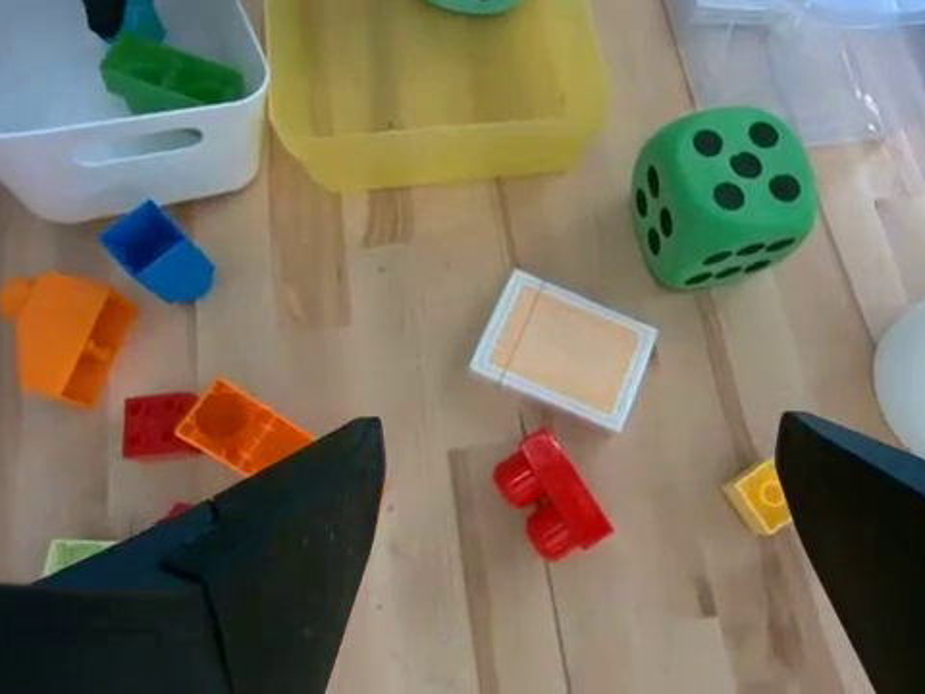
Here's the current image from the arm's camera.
which is closer to the gripper's fingertips, the blue block at (147, 243) or the red block at (536, 479)? give the object's name. -> the red block
Which way does the green die at (725, 193) have to go in the picture to reach the red block at (536, 479)? Up or down? -> down
Assuming the gripper does not move, does the green die at (725, 193) need to slide leftward to line up with it? -> yes
Advancing 0.1 metres: do the gripper fingertips pass the green die at (725, 193)? -> no
